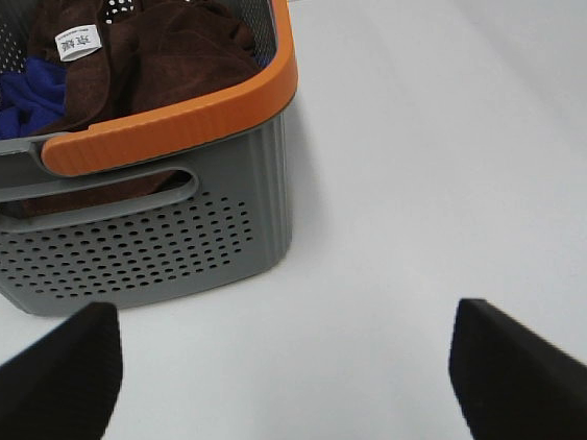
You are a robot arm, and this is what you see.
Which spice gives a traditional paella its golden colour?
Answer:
saffron
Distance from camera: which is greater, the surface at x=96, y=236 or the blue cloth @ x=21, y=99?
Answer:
the blue cloth @ x=21, y=99
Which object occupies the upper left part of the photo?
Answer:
a laundry basket
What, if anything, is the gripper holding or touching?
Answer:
The gripper does not appear to be holding or touching anything.
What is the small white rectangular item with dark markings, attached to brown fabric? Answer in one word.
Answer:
label
